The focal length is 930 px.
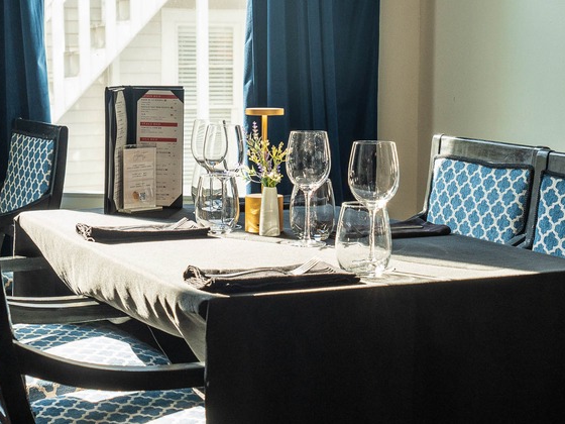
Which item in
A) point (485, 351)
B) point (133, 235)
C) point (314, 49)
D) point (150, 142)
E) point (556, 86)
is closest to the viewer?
point (485, 351)

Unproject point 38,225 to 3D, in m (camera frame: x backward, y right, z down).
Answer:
(-2.40, -0.64, 0.04)

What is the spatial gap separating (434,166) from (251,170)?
1.05 metres

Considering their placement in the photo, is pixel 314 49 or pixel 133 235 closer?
pixel 133 235

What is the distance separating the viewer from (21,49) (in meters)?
3.84

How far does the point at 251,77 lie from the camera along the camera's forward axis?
3947 millimetres

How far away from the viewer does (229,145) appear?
2.28 metres

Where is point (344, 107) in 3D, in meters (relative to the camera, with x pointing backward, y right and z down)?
(-4.09, 0.27, -0.46)

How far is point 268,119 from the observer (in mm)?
3956

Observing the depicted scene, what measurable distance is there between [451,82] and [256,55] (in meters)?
0.83

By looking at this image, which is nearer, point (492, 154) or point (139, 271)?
point (139, 271)

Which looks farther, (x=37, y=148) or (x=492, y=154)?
(x=37, y=148)

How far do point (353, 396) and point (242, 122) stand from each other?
2675mm

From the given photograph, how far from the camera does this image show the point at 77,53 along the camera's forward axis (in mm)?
4586

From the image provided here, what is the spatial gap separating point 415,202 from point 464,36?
801mm

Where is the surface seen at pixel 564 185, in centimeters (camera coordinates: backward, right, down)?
(-251, 75, -7)

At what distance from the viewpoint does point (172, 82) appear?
4337mm

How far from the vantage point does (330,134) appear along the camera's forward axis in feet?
13.1

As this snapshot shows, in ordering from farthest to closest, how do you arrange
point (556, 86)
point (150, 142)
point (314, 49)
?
point (314, 49) > point (556, 86) > point (150, 142)

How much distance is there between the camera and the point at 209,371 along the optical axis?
1482 mm

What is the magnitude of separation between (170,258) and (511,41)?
211cm

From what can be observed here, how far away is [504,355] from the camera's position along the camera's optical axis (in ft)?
5.58

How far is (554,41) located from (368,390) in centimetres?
204
